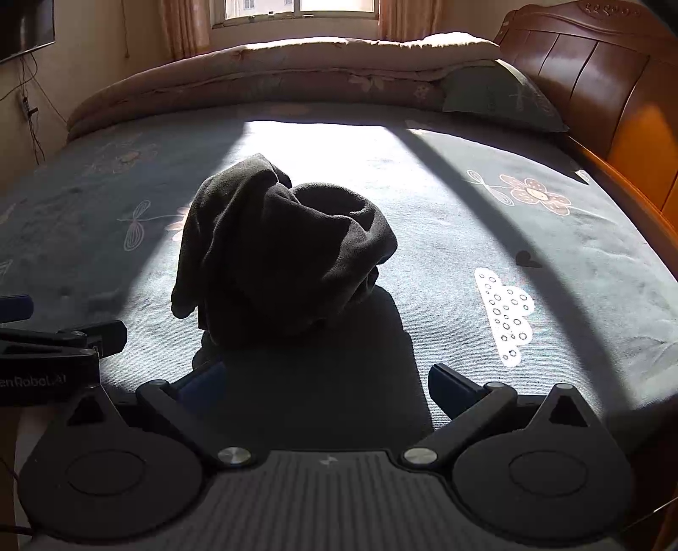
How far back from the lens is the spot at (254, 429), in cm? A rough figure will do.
21cm
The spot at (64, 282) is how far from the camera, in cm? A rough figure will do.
30cm
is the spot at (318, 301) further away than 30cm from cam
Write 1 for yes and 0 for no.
0
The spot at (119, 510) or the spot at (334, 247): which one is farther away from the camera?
The spot at (334, 247)
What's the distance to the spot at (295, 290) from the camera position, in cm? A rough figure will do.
24cm
